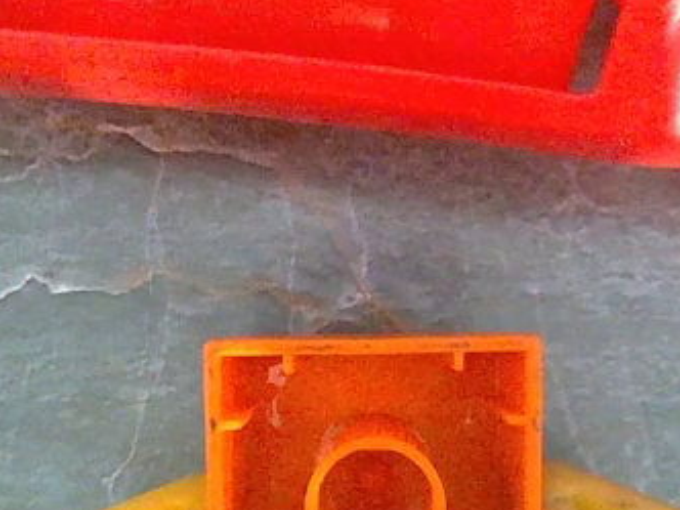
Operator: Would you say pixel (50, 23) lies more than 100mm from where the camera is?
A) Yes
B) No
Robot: B)
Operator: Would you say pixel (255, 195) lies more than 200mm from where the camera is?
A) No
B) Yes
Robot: A)
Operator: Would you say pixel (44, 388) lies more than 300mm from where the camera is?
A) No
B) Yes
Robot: A)
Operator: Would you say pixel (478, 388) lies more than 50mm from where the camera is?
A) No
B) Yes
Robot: B)
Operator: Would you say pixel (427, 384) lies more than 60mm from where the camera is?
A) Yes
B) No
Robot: A)
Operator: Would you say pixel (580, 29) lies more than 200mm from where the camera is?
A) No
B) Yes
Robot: A)
